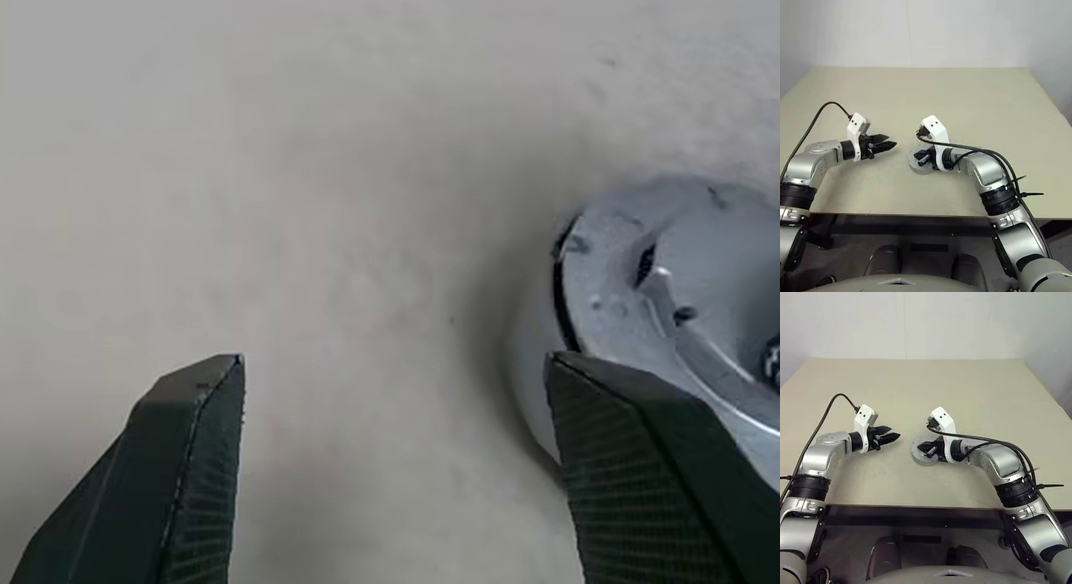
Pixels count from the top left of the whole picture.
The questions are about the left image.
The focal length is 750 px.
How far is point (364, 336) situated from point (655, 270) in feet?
0.214

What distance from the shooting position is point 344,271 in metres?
0.191

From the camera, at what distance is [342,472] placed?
0.155m

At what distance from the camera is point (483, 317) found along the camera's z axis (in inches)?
7.61

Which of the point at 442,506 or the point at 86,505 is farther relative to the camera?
the point at 442,506

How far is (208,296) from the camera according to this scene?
17.4 cm

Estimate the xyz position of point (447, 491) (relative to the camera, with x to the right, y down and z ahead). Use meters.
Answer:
(0.012, 0.043, 0.160)

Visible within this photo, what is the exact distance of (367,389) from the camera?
0.170 meters

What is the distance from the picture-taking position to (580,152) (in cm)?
24.9

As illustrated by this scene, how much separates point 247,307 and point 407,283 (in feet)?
0.139

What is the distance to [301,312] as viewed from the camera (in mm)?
179

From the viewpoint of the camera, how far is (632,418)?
0.079 m

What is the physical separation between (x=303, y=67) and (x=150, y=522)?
198 millimetres

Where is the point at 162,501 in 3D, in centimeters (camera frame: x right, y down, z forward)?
(-2.0, 1.9, 6.5)

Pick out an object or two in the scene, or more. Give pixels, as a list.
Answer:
- motor housing (539, 402)

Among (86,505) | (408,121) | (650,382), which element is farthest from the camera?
(408,121)

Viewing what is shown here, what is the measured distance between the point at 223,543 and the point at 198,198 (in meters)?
0.126

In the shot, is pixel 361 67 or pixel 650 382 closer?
pixel 650 382
